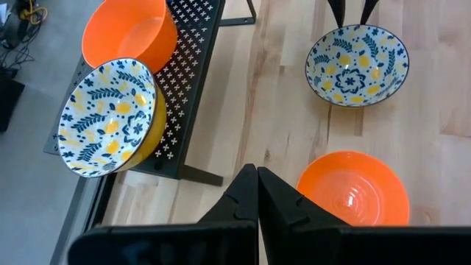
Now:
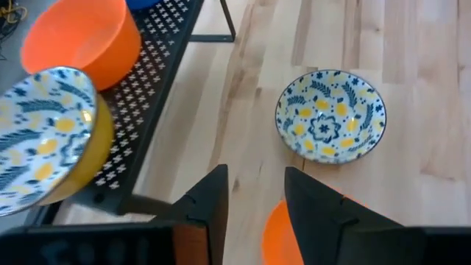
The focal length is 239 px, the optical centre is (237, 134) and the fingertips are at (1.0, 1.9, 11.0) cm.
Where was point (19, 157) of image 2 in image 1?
[93, 136]
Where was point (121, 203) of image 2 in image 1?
[177, 170]
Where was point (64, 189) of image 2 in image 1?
[134, 160]
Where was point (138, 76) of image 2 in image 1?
[178, 62]
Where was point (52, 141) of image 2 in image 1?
[115, 122]
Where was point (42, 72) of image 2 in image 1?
[105, 64]
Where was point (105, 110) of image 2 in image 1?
[160, 94]
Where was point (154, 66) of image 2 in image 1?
[191, 52]
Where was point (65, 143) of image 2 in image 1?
[125, 124]
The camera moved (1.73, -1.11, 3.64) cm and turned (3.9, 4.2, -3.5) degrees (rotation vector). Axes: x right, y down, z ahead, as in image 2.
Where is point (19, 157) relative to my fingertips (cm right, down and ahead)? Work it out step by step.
Same point in image 1: (93, 136)
Lens distortion: small
Corrected for the turn = (93, 136) rotated by (-3.9, -4.2, 3.5) degrees = (67, 143)
Disparity in x = 67 - 19 = 48 px
Pixels from centre = 67 - 237 = -170 px
Depth = (focal length * move right - pixels from centre * move ahead) / disparity = (239 * 1.73 - (-170) * 3.64) / 48 = (413.47 - (-618.8)) / 48 = 1032.27 / 48 = 21.5 cm
Right of the camera: about -19.9 cm
Down from the camera: about 2.2 cm
From the fingertips = (right, down, depth) - fingertips = (-19.9, 2.2, 21.5) - (1.0, 1.9, 11.0) = (-20.9, 0.3, 10.5) cm
Between the fingers? no
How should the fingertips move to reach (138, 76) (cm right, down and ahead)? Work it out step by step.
Same point in image 1: (178, 62)
Lens distortion: small
Corrected for the turn = (178, 62) rotated by (-3.9, -4.2, 3.5) degrees = (164, 74)
Disparity in x = 164 - 138 = 26 px
Pixels from centre = 164 - 237 = -73 px
Depth = (focal length * move right - pixels from centre * move ahead) / disparity = (239 * 1.73 - (-73) * 3.64) / 26 = (413.47 - (-265.72)) / 26 = 679.19 / 26 = 26.1 cm
Right of the camera = (x - centre x) * depth / focal length = (138 - 237) * 26.1 / 239 = -10.8 cm
Down from the camera = (y - centre y) * depth / focal length = (76 - 134) * 26.1 / 239 = -6.3 cm
From the fingertips = (right, down, depth) - fingertips = (-10.8, -6.3, 26.1) - (1.0, 1.9, 11.0) = (-11.8, -8.2, 15.1) cm
Between the fingers? no
